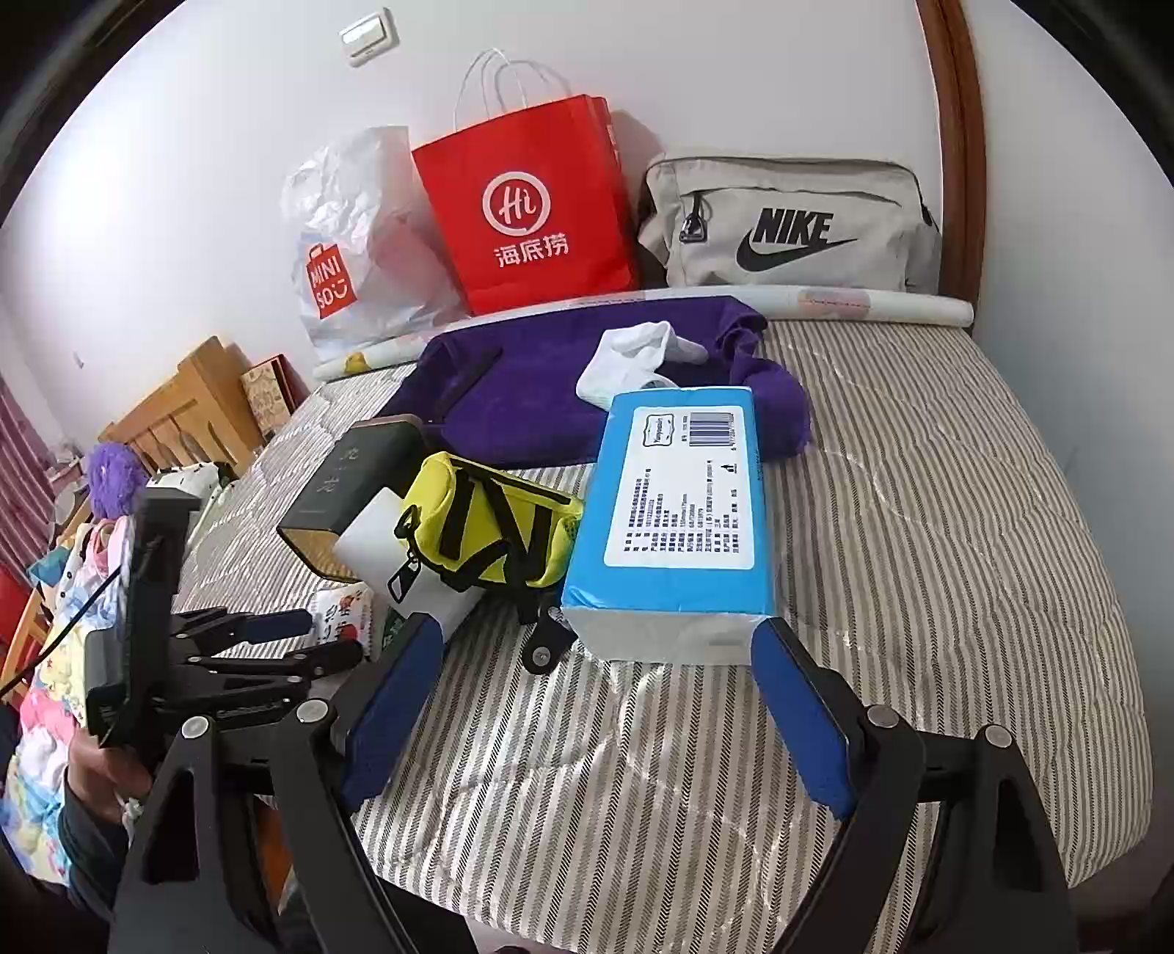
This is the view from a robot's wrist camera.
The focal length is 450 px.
<question>If I'm looking through this camera, how far away is the blue tissue pack? Roughly is fine.</question>
<answer>The z-distance from the camera to the blue tissue pack is 18 cm.</answer>
<question>Calculate the distance from the blue tissue pack at (670, 577) to the yellow pouch at (486, 528). Roughly is fine.</question>
<answer>The segment joining the blue tissue pack at (670, 577) and the yellow pouch at (486, 528) has a length of 10 cm.</answer>
<question>Compared to 16 cm, is the blue tissue pack wider?</question>
<answer>no</answer>
